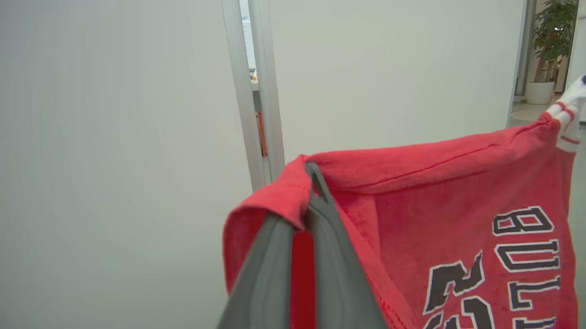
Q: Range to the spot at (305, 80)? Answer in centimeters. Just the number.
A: 47.5
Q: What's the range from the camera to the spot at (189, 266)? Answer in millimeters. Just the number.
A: 473
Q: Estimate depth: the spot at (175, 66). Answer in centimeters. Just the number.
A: 38.3
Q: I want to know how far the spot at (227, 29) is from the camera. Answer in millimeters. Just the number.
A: 402
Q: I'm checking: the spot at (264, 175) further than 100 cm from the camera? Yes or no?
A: no
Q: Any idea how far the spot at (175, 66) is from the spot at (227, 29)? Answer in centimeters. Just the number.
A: 11.7
